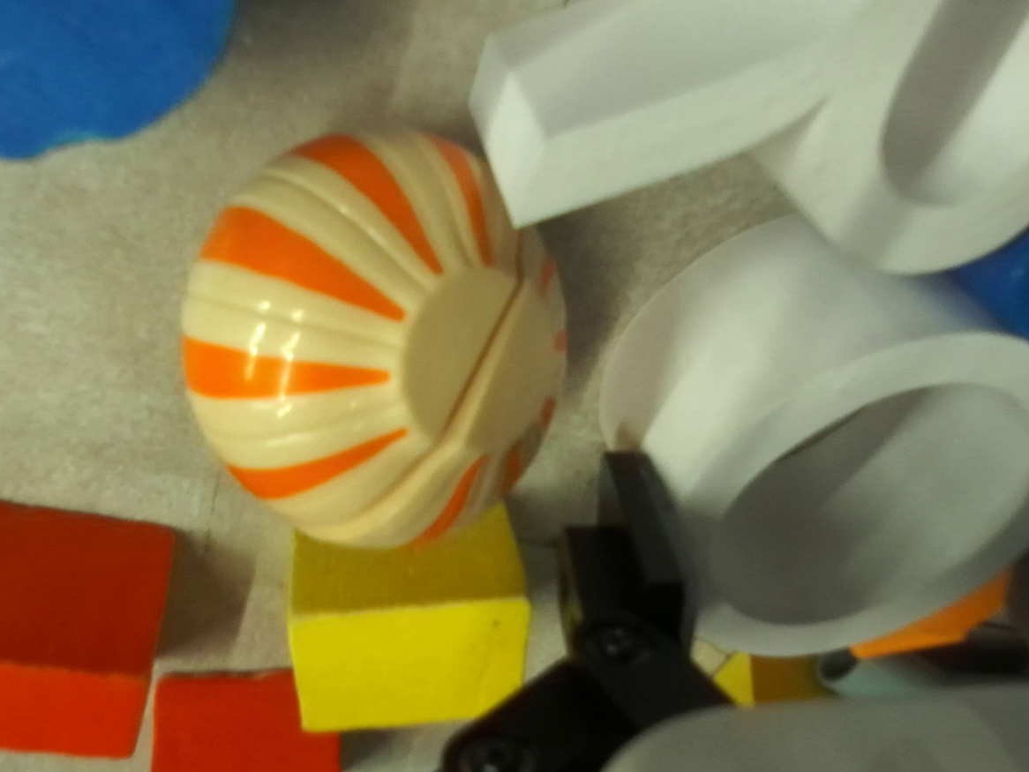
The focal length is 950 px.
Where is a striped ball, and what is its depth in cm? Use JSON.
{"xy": [319, 354], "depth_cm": 10.8}
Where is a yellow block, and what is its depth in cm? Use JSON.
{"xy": [406, 654], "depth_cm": 16.0}
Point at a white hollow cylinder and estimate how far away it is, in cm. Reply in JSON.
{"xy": [761, 381], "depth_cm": 12.7}
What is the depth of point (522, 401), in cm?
12.2
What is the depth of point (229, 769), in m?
0.201
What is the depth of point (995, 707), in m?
0.081
